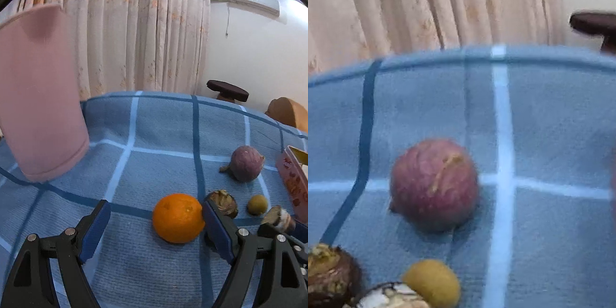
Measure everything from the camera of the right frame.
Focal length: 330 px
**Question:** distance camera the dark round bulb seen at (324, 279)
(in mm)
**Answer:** I'd say 136 millimeters.

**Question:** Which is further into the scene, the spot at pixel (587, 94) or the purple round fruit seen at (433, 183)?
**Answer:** The spot at pixel (587, 94), by depth.

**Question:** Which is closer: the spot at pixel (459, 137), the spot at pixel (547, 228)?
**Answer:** I'd say the spot at pixel (547, 228).

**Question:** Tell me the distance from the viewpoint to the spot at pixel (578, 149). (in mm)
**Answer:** It's about 222 millimeters away.

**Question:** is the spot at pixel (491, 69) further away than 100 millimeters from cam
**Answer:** yes

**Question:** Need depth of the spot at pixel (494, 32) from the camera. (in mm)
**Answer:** The depth is 1717 millimeters.

